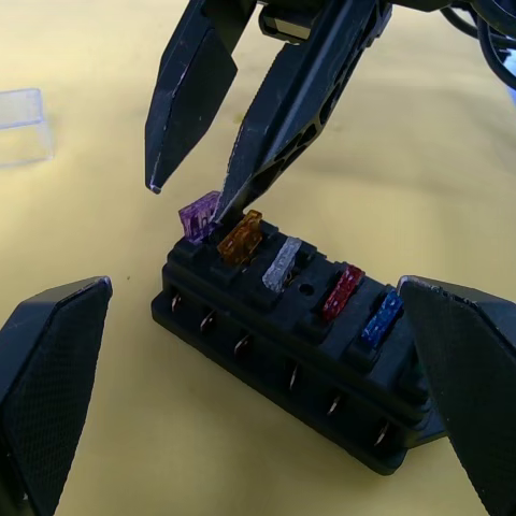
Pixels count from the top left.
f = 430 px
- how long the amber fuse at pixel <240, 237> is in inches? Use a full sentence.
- The true length of the amber fuse at pixel <240, 237>, not its pixel size, is 0.7 in.
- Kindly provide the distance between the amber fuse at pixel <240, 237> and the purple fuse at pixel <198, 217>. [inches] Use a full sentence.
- The distance separating the amber fuse at pixel <240, 237> and the purple fuse at pixel <198, 217> is roughly 0.7 in.
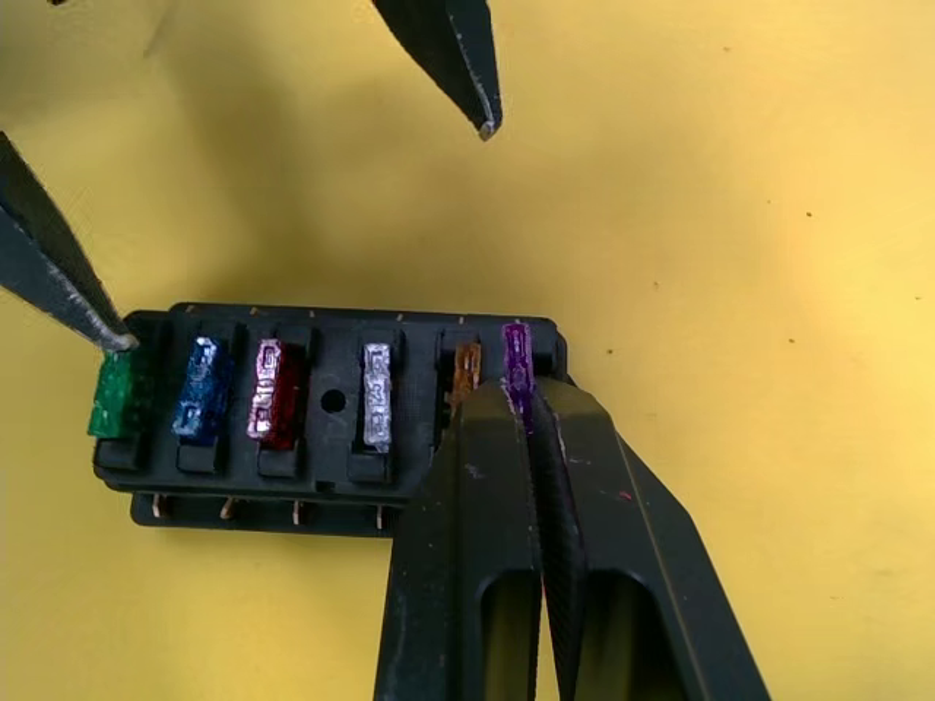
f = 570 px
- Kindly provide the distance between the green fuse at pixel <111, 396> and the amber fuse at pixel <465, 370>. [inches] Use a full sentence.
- The distance separating the green fuse at pixel <111, 396> and the amber fuse at pixel <465, 370> is roughly 2.5 in.
